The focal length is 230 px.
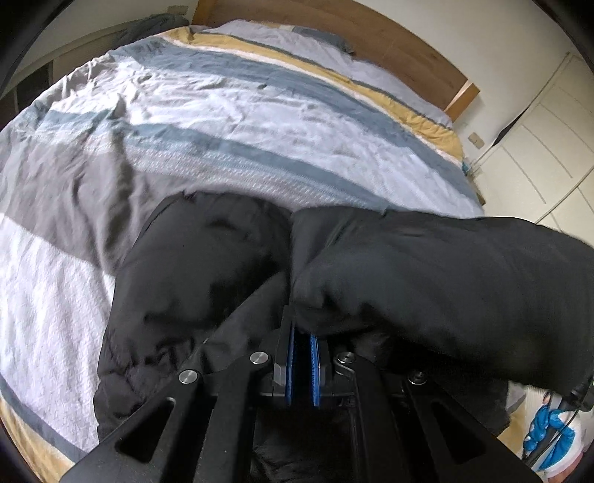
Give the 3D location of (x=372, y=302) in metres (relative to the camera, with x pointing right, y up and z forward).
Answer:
(0.033, -0.023, 0.102)

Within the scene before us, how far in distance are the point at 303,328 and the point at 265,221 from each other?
0.099 metres

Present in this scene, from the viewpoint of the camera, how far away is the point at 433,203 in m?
0.499

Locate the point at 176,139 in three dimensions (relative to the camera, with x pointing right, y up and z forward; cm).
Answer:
(-19.0, 17.2, 27.7)

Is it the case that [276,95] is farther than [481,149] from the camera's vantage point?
No

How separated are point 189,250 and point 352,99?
854 mm

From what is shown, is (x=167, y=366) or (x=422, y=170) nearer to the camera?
(x=167, y=366)

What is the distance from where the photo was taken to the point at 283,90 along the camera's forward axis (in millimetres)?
506

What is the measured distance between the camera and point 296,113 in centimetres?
45.4

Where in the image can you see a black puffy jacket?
[408,275]

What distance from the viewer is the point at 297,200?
0.305 meters

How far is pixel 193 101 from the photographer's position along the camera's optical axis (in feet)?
1.132

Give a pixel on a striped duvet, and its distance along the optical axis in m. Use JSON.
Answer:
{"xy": [230, 123], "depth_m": 0.345}

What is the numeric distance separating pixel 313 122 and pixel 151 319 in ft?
1.638

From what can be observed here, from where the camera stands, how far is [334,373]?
0.076 metres

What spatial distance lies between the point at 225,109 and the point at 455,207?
2.198 feet

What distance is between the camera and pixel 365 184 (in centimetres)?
41.2

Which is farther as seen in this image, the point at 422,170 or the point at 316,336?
the point at 422,170

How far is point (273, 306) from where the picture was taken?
0.122 metres
